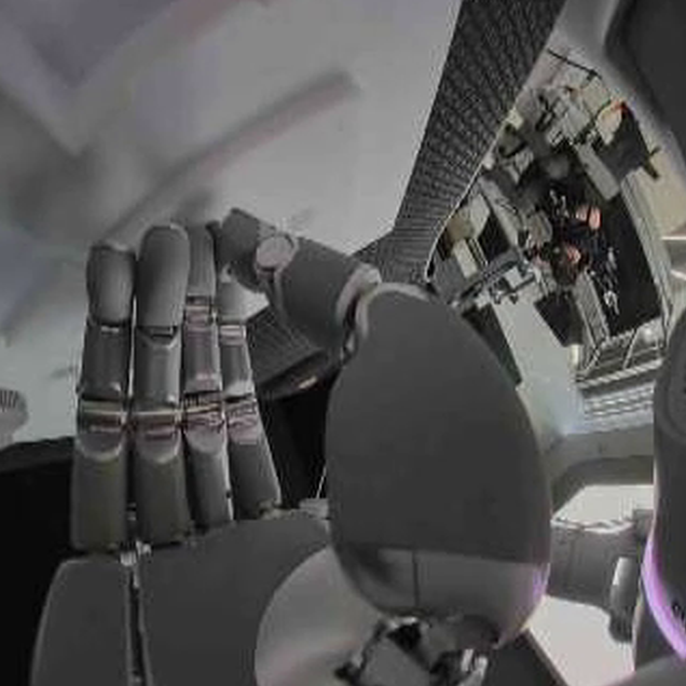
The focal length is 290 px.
- Which of pixel (x=298, y=74) and pixel (x=352, y=214) is at the greater distance from the camera?
= pixel (x=352, y=214)
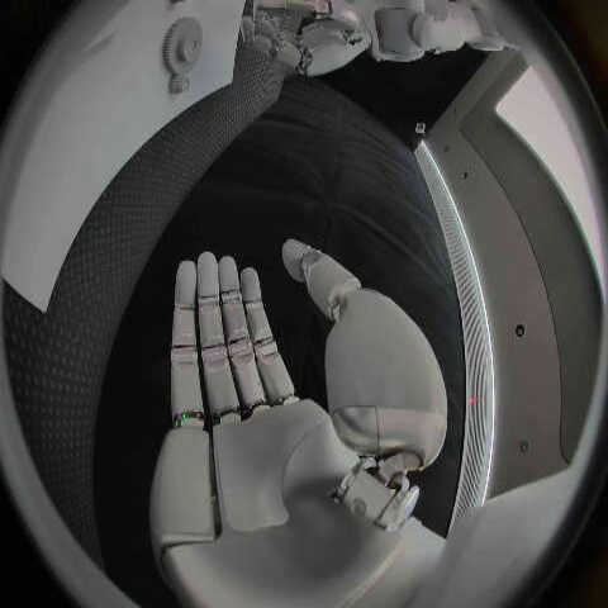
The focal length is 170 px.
- Which of pixel (x=185, y=162) and pixel (x=219, y=123) is at the greater distance from the camera?
= pixel (x=219, y=123)
